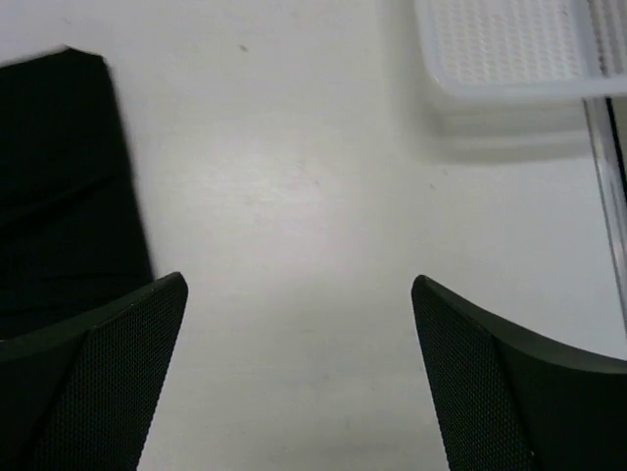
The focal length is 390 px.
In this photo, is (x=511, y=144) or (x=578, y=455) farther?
(x=511, y=144)

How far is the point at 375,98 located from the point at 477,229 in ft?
0.604

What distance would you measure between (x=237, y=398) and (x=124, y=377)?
1.033ft

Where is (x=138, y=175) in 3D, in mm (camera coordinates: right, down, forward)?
(-190, -72, 415)

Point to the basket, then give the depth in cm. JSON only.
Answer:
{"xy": [509, 50], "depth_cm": 43.5}

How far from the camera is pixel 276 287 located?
40.6 cm

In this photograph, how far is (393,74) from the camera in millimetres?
434

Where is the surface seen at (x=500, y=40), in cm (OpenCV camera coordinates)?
(21.4, -23.0, 43.6)

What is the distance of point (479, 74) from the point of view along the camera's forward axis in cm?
43.2

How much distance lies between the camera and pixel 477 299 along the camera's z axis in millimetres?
410

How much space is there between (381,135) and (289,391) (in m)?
0.291

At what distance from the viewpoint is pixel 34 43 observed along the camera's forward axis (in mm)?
427

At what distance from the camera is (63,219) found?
0.393 metres

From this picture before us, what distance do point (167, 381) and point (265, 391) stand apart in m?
0.101

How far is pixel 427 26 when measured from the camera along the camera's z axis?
40.5cm

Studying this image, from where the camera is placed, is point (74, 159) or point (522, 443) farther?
point (74, 159)

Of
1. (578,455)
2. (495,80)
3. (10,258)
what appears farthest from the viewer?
(495,80)

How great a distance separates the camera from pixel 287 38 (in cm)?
43.5
